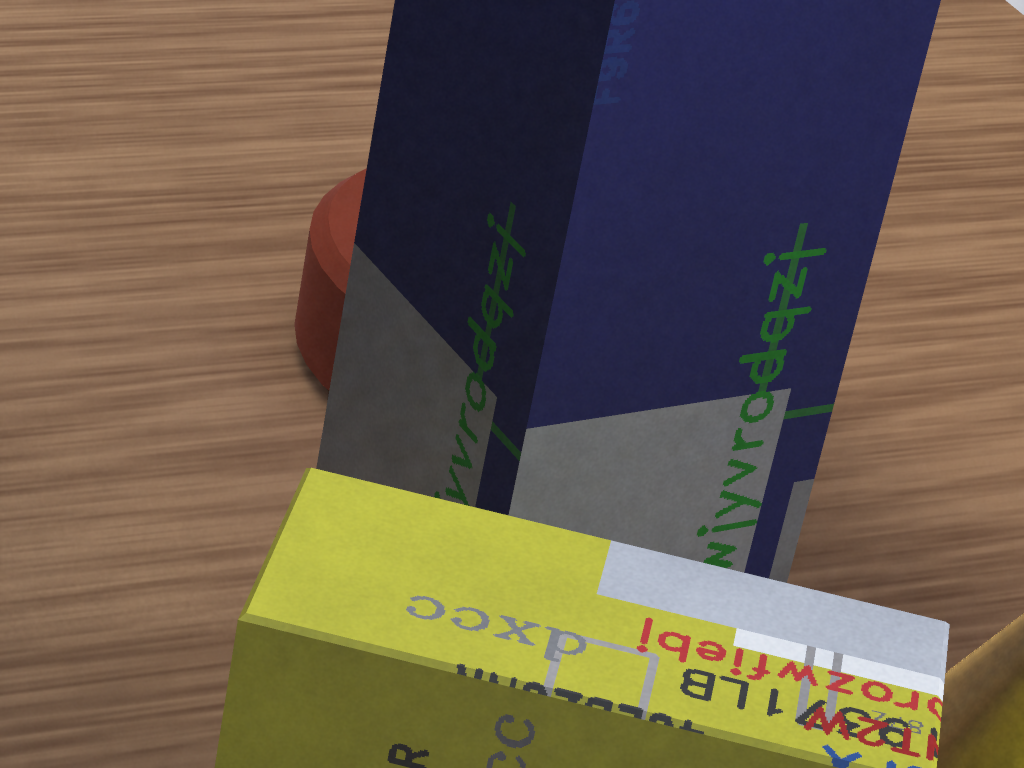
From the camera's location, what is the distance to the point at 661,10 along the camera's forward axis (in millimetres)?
510

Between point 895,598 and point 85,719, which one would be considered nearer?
point 85,719

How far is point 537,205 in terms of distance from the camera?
1.747ft

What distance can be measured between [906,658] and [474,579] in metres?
0.059

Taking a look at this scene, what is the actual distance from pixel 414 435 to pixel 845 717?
188mm

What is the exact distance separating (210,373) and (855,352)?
0.575 ft

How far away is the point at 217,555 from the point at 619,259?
187 mm

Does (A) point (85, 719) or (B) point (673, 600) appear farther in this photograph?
(A) point (85, 719)

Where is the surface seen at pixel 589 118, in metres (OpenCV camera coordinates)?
(0.013, -0.044, 0.515)

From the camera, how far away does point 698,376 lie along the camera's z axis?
56.0 cm

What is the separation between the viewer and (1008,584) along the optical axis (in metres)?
0.738

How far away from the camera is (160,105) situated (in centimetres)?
87.5

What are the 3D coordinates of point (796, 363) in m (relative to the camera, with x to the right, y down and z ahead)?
(0.052, -0.004, 0.571)

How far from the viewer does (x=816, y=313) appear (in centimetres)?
56.6

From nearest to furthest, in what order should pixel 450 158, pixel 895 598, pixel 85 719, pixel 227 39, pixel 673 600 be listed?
pixel 673 600 < pixel 450 158 < pixel 85 719 < pixel 895 598 < pixel 227 39

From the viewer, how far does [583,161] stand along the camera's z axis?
1.702 feet

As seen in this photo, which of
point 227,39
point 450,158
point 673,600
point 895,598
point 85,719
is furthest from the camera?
point 227,39

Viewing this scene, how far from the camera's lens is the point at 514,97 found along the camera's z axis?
0.535m

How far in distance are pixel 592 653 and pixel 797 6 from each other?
0.156 metres

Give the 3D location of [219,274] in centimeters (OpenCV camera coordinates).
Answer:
(-7.5, -2.8, 79.9)

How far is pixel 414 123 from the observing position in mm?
566

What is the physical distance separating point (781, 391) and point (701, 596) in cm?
15.2

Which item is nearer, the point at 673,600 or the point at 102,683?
the point at 673,600
